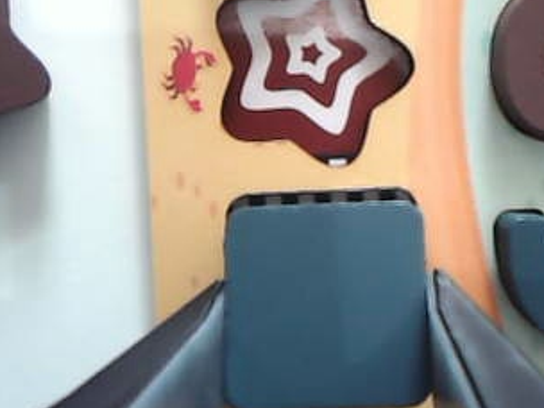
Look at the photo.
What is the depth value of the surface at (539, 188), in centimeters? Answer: approx. 14.3cm
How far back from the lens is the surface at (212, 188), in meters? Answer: approx. 0.145m
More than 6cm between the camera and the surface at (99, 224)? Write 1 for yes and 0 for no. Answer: 1
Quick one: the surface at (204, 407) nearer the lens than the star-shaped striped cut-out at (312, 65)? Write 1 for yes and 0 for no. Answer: 1
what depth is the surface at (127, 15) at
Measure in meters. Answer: approx. 0.142m
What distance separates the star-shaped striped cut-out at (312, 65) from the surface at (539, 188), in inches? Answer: approx. 1.8in
